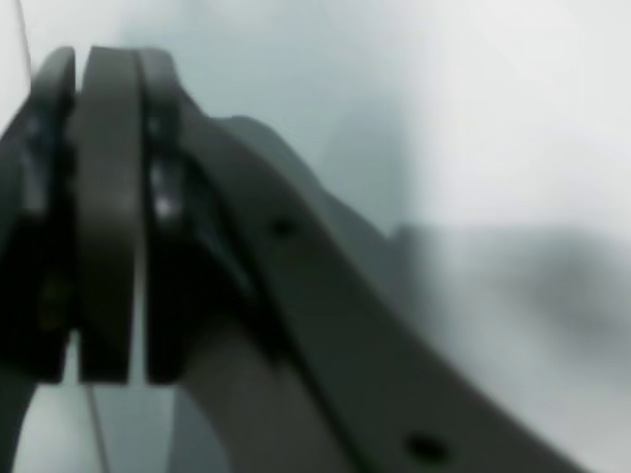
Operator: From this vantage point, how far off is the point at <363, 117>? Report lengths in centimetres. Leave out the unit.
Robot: 15.0
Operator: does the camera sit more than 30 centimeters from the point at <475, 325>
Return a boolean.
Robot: False
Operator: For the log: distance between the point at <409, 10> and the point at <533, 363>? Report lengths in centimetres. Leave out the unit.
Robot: 6.8
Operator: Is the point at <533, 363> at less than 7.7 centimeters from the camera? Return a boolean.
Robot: False
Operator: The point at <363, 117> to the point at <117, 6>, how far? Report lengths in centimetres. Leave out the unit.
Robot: 5.4
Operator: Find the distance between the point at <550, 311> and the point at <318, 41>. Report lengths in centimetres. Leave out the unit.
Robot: 6.4
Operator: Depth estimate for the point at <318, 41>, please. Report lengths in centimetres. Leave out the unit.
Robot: 14.8
